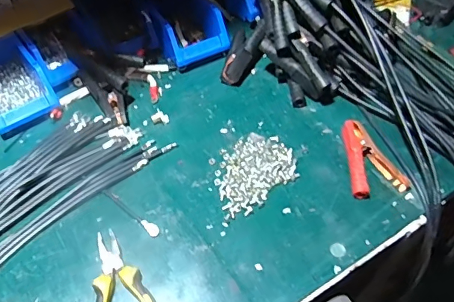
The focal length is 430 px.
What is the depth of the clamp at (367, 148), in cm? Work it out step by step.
Endpoints: (351, 119), (365, 199)
Actual size ≈ 13.0 cm
Size in pixels = √((365 − 351)² + (199 − 119)²) = 81 px
Distance from the camera = focal length × actual size ÷ size in pixels = 430 × 13.0 ÷ 81 = 69.0 cm
